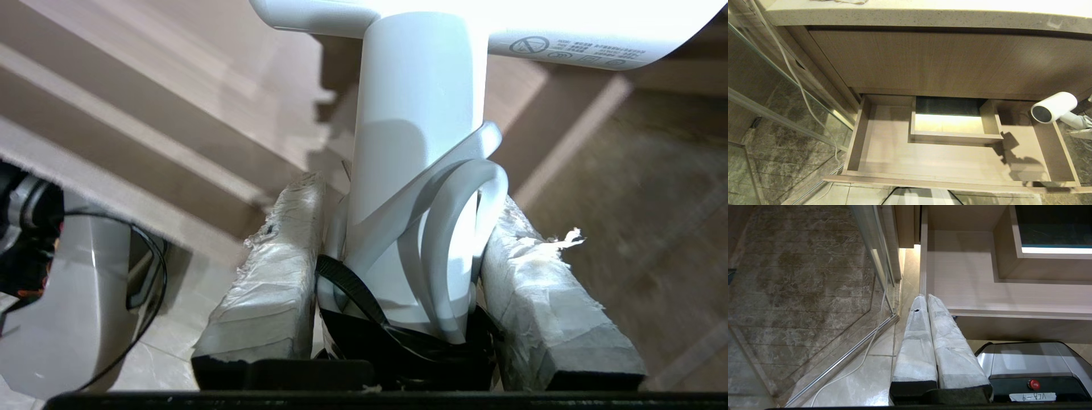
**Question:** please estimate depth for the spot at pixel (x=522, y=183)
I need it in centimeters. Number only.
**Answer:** 36.4

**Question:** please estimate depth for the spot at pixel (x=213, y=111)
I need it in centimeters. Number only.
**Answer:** 41.2

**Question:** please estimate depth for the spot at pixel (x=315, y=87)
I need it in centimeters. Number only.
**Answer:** 40.6

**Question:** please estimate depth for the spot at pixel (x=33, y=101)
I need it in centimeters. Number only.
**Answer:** 29.4

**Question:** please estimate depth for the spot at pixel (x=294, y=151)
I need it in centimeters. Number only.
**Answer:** 43.4

